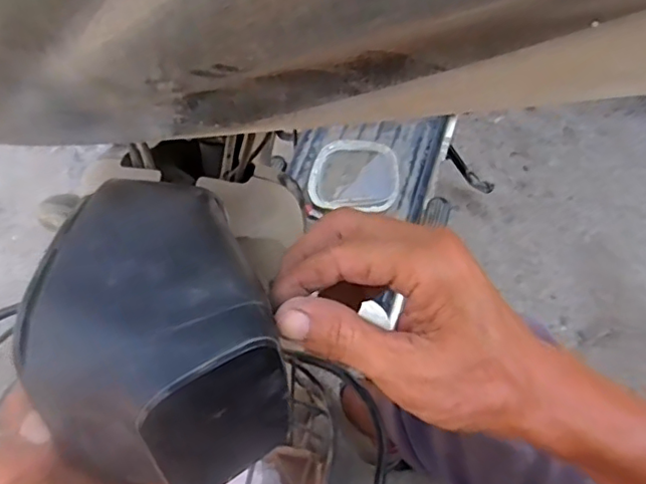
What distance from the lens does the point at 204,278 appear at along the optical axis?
260 mm

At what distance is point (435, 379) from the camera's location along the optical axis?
25.9cm

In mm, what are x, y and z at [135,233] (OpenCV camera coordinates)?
(-85, -5, 272)

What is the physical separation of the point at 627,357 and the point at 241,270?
41.63 inches

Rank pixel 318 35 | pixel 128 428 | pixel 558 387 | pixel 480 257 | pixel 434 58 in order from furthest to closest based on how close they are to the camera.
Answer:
pixel 480 257
pixel 558 387
pixel 128 428
pixel 434 58
pixel 318 35

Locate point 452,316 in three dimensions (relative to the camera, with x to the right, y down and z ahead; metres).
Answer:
(0.057, 0.032, 0.259)

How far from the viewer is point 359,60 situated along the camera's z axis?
198mm

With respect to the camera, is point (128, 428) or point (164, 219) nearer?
point (128, 428)

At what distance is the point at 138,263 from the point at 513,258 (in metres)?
1.056

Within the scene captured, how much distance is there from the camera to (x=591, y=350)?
1.115 m

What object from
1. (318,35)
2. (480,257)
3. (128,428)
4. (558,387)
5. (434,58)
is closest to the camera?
(318,35)

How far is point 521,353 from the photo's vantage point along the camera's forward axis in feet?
0.890

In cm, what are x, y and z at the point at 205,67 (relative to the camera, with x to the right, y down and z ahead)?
(-3.7, -5.6, 18.3)

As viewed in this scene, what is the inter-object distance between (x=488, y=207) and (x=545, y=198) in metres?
0.144

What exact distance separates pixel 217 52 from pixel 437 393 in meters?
0.171

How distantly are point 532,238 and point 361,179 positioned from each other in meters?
0.452

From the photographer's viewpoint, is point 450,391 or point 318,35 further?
point 450,391

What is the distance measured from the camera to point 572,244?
1.192 meters

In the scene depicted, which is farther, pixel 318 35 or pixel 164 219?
pixel 164 219

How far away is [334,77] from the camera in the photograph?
0.204 metres

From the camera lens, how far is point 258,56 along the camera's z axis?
0.180 meters

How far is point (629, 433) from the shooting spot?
276 millimetres

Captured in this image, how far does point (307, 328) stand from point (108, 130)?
0.120 meters
